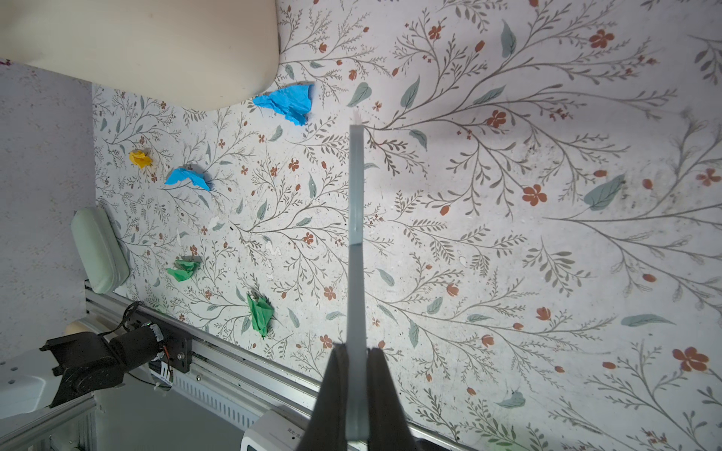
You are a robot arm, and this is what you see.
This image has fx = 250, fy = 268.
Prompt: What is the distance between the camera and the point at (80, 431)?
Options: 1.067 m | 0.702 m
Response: 0.702 m

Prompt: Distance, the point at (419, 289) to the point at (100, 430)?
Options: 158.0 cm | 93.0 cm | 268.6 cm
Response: 93.0 cm

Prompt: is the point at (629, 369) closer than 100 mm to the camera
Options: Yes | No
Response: No

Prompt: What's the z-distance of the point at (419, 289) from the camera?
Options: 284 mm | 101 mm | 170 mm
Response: 284 mm

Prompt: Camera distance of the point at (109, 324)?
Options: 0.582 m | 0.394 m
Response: 0.582 m

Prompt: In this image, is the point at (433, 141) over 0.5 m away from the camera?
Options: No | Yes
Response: No

